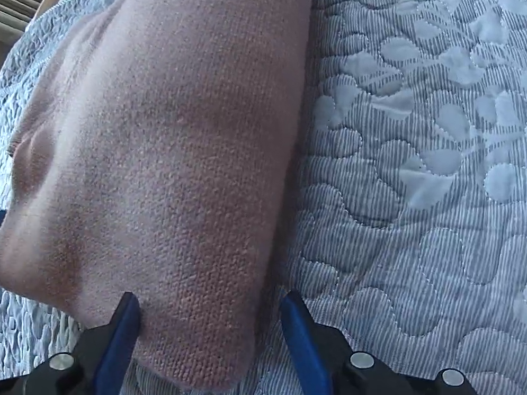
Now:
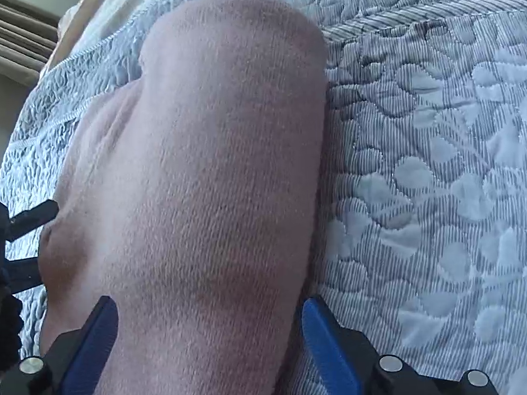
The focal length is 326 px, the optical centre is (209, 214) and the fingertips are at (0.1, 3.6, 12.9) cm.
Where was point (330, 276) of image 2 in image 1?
[321, 146]
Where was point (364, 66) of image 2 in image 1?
out of view
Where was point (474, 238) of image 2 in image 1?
[469, 101]
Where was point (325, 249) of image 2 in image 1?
[315, 123]
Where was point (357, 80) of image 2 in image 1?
out of view
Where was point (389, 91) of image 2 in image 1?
out of view
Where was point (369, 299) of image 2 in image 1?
[366, 161]
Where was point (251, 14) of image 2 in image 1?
out of view
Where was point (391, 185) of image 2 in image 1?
[378, 60]
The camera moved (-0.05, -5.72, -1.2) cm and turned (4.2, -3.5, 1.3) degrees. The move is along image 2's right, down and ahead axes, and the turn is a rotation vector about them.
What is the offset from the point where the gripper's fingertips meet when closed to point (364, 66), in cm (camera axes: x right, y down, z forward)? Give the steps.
Same point in image 1: out of view, so can't triangulate
Estimated depth ≈ 18.1 cm
Right of the camera ≈ 10.3 cm
Down from the camera ≈ -9.8 cm
From the fingertips = (right, down, depth) - fingertips = (10.3, -9.8, 18.1) - (0.1, 3.6, 12.9) = (10.2, -13.4, 5.2) cm
Would the fingertips close on that exact spot? no
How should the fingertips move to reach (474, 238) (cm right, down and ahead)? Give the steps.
Same point in image 1: (469, 101)
Lens distortion: too large to triangulate
Estimated depth ≈ 11.3 cm
Right of the camera ≈ 12.2 cm
Down from the camera ≈ 1.1 cm
From the fingertips = (right, down, depth) - fingertips = (12.2, 1.1, 11.3) - (0.1, 3.6, 12.9) = (12.1, -2.5, -1.6) cm
Would the fingertips close on that exact spot? no
